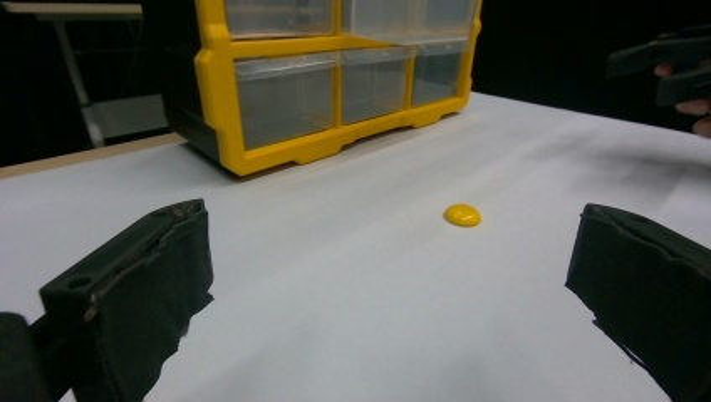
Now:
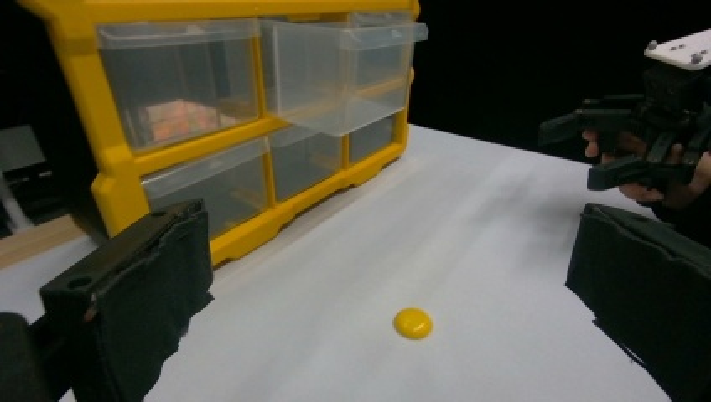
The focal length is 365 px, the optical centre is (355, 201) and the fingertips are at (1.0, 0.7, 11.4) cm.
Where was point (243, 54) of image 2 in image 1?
out of view
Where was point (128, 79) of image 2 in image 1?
out of view
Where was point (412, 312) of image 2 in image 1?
[464, 207]
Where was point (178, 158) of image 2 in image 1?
[266, 51]
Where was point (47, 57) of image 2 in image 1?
out of view
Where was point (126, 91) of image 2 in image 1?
out of view
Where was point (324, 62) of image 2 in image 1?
out of view
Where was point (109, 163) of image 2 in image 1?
[211, 37]
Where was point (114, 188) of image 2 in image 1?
[213, 60]
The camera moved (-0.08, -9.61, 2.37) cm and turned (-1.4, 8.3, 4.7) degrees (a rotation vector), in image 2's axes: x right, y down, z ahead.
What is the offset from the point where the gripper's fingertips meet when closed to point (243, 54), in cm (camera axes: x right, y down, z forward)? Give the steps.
Same point in image 1: out of view, so can't triangulate
Estimated depth ≈ 29.2 cm
Right of the camera = (x - centre x) * depth / focal length = (243 - 355) * 29.2 / 365 = -9.0 cm
Down from the camera = (y - centre y) * depth / focal length = (54 - 201) * 29.2 / 365 = -11.8 cm
From the fingertips = (right, down, depth) - fingertips = (-9.0, -11.8, 29.2) - (1.0, 0.7, 11.4) = (-10.0, -12.5, 17.8) cm
Between the fingers? no
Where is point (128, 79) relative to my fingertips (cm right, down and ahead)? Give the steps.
Same point in image 1: out of view, so can't triangulate
Estimated depth ≈ 23.2 cm
Right of the camera ≈ -14.6 cm
Down from the camera ≈ -7.8 cm
From the fingertips = (right, down, depth) - fingertips = (-14.6, -7.8, 23.2) - (1.0, 0.7, 11.4) = (-15.6, -8.5, 11.8) cm
Between the fingers? no
